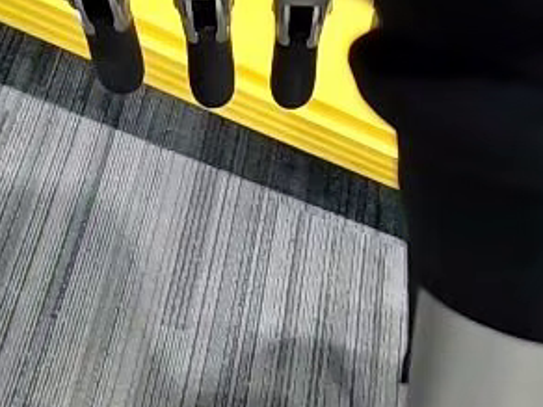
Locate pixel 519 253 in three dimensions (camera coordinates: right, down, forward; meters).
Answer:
(0.029, 0.006, 0.065)

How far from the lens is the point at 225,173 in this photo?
66.6 centimetres

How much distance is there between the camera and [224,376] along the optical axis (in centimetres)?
58.0

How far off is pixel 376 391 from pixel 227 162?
322 millimetres

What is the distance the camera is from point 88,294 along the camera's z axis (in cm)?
55.5

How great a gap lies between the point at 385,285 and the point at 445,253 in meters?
0.652

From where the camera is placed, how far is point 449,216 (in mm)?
69

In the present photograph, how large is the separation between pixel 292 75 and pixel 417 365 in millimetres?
92

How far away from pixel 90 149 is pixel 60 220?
87 millimetres

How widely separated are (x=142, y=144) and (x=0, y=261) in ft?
0.638

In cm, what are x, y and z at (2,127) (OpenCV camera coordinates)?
(-27.3, -7.7, 57.8)

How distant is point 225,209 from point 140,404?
9.14 inches

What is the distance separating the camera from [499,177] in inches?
2.40

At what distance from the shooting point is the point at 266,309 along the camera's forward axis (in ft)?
2.051

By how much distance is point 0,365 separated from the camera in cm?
50.5

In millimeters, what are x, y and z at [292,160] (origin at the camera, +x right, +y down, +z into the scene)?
(27, -54, 713)

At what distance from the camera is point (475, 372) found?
0.254 ft

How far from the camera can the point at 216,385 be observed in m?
0.574
